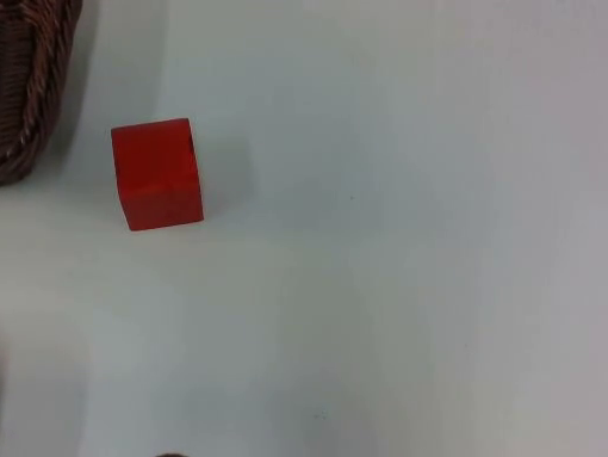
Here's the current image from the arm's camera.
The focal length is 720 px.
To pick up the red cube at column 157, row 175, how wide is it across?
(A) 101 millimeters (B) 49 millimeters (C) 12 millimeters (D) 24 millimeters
B

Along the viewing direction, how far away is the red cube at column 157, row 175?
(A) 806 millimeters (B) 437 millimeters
B

